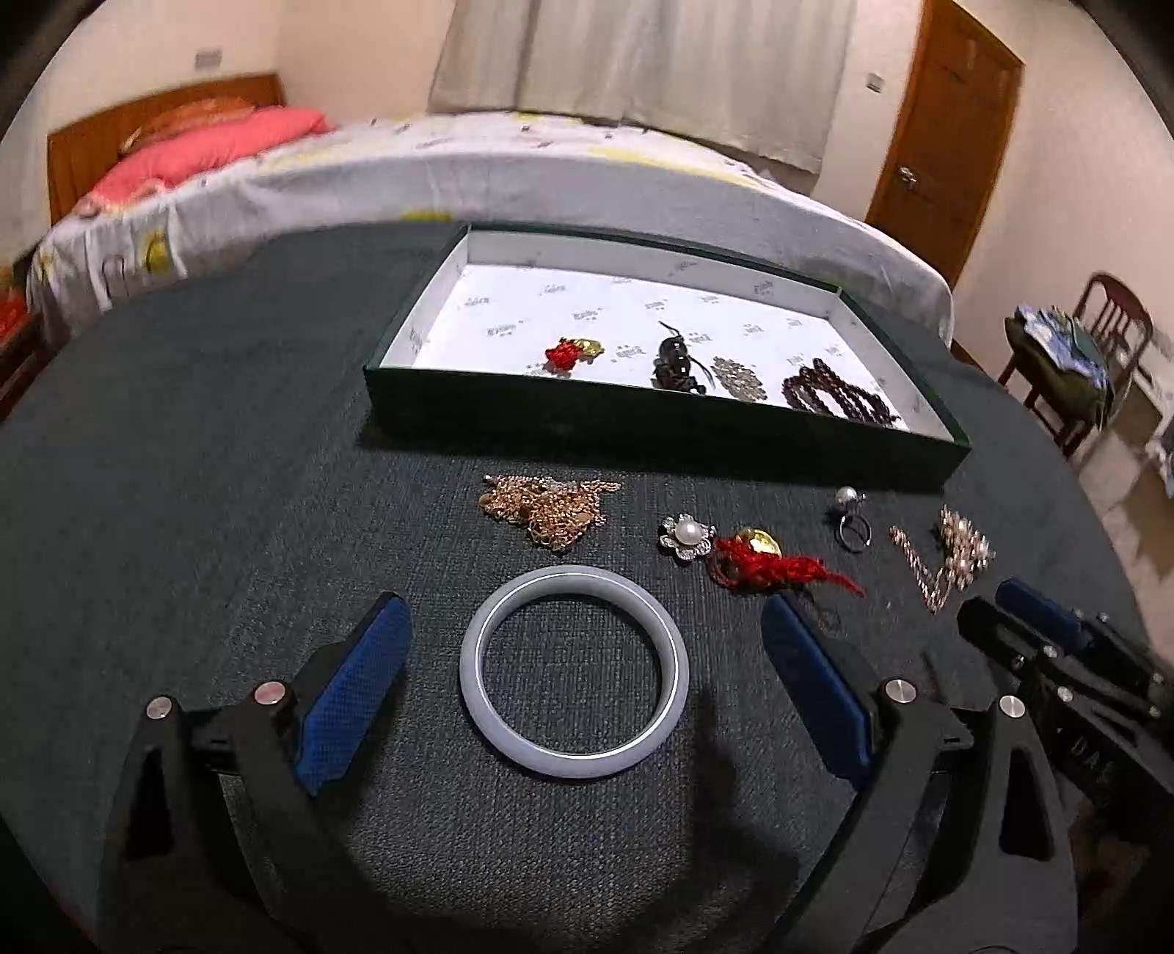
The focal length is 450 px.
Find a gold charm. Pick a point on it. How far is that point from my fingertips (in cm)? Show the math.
Where the fingertips would meet: pixel (586, 592), depth ≈ 13.1 cm
Gold charm: pixel (556, 511), depth ≈ 16.4 cm
Forward = object depth - fingertip depth = 16.4 - 13.1 = 3.3 cm
Right of the fingertips ≈ -1.1 cm
Down from the fingertips ≈ -2.1 cm
Distance = √(forward² + right² + down²) = √(3.3² + (-1.1)² + (-2.1)²) = 4.1 cm
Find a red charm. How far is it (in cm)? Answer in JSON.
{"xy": [735, 564], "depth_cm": 15.8}
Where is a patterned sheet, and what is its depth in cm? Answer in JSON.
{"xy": [483, 166], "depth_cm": 46.8}
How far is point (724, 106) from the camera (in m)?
1.305
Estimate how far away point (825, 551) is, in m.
0.177
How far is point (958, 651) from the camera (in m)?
0.144
